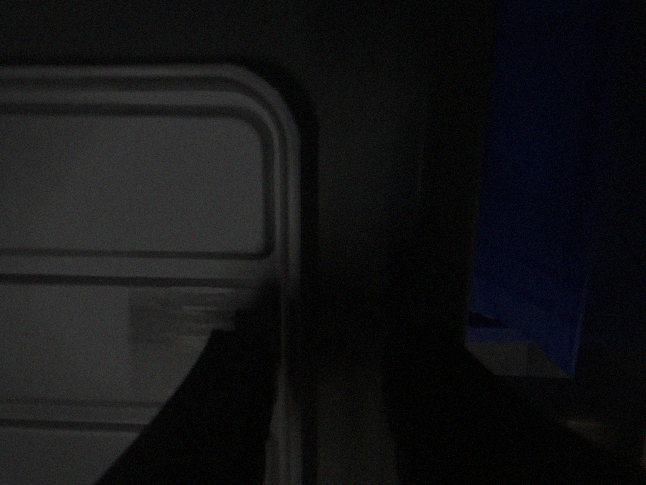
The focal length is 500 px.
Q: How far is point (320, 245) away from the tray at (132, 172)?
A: 5.0 cm
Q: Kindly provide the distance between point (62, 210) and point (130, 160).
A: 2.3 cm
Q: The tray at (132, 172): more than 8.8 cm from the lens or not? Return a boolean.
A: true
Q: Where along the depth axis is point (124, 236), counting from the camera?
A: 12.7 cm
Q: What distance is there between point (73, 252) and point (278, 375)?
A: 6.2 cm
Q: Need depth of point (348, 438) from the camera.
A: 14.4 cm
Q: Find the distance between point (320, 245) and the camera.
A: 13.1 cm
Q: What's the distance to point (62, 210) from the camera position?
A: 12.6 cm
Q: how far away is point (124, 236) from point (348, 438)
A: 8.4 cm
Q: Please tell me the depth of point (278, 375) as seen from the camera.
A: 13.4 cm
